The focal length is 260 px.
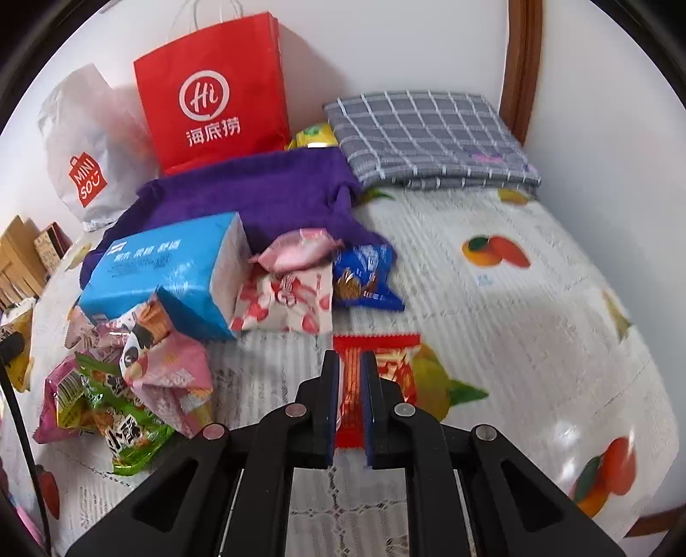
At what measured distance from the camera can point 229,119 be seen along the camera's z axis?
30.5cm

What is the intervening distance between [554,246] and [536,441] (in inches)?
9.18

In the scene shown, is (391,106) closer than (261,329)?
No

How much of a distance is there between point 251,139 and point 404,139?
0.773 ft

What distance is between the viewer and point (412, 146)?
34.0 cm

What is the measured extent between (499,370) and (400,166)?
25.5 cm

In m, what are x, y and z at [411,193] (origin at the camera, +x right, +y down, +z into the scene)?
(0.080, -0.125, 0.314)

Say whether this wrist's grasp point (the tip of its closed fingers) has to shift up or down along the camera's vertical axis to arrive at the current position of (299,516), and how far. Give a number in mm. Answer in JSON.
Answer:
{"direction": "down", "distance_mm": 84}

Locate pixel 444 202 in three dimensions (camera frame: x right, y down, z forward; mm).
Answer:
(120, -111, 302)

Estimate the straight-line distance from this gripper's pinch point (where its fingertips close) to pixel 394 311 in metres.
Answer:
0.076

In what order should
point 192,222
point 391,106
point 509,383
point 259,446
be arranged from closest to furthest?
1. point 259,446
2. point 509,383
3. point 192,222
4. point 391,106

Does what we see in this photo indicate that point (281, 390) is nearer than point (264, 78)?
Yes

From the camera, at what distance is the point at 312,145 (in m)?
0.356

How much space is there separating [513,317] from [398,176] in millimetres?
209

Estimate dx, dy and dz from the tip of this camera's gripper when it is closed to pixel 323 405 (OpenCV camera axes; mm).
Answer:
(-9, 1, -49)

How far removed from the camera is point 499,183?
331mm

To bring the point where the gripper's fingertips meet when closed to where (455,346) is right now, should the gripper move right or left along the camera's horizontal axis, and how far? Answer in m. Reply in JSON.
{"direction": "right", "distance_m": 0.074}

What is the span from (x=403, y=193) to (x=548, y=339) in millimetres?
238

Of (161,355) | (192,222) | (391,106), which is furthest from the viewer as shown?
(391,106)

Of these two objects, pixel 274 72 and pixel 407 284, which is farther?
pixel 274 72

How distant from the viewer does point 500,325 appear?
7.12 inches

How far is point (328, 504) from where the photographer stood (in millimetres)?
107

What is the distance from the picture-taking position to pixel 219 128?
0.314 meters

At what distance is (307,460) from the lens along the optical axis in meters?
0.064

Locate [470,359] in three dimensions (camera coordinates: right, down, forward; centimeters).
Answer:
(8.4, 4.7, 16.5)

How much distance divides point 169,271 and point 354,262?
0.448 feet

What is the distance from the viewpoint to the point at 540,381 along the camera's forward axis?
145 millimetres
